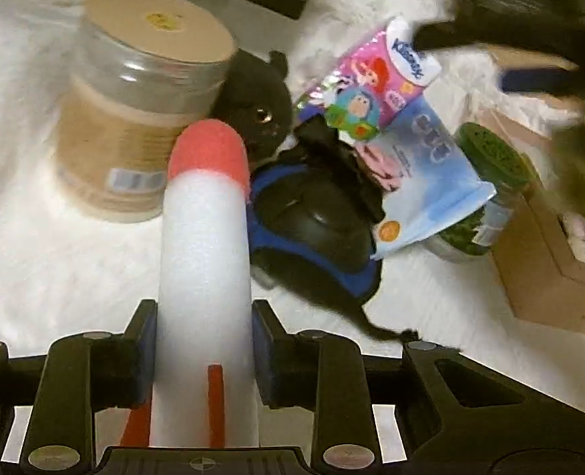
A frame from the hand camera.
> Estimate the true distance between the surface at (329,21) and the surface at (325,290).
24.5cm.
> Where along the depth axis is the surface at (329,21), counting from the camera?
40.3cm.
> The surface at (471,100) vs the surface at (436,169), which is nearer the lens?
The surface at (436,169).
> distance camera the surface at (499,327)
35.5cm.
> Which of the surface at (471,240) or the surface at (325,290) is the shorter distance from the camera?
The surface at (325,290).
> How distant is the surface at (436,169) from the surface at (471,100)?
18.4cm.
> Where along the depth axis is the surface at (569,115), counting from the camera?
53.7cm.
> how far between the surface at (499,327) and the surface at (569,115)
33.5cm.
